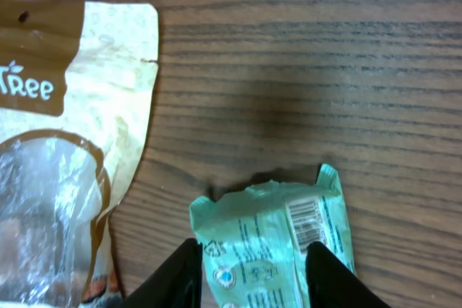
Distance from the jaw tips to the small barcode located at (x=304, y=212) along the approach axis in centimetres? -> 3
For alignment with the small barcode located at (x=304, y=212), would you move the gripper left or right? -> right
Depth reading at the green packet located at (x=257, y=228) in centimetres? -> 12
